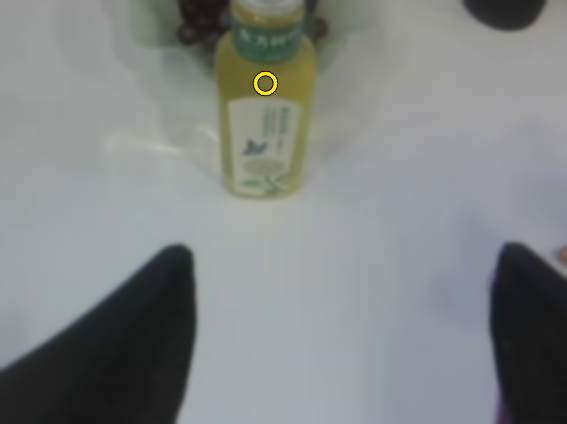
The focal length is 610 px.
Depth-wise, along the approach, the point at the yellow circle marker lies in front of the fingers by 23.5 cm.
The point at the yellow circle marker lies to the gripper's left.
